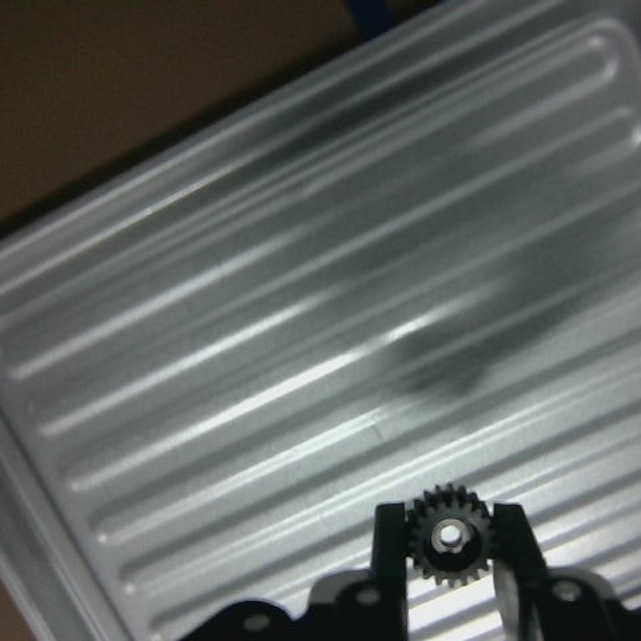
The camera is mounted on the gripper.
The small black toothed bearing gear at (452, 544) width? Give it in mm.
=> 19 mm
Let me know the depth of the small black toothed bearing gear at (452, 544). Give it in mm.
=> 147 mm
